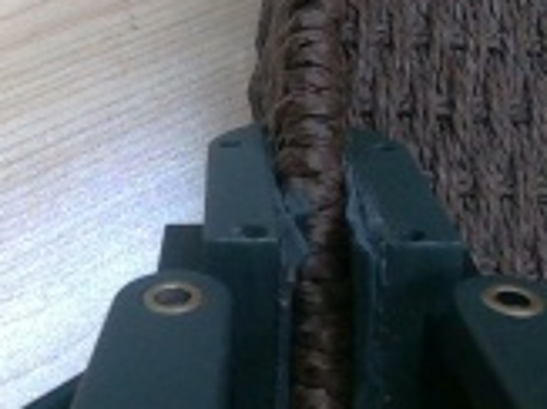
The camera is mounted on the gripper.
the point at (1,15) distance from viewpoint (inches):
8.8
camera-nearest of the point at (377,169) and the point at (380,8):
point at (377,169)
depth reading for the point at (196,58) (inches):
8.8
the point at (169,18) vs the point at (387,350) nearer:
point at (387,350)
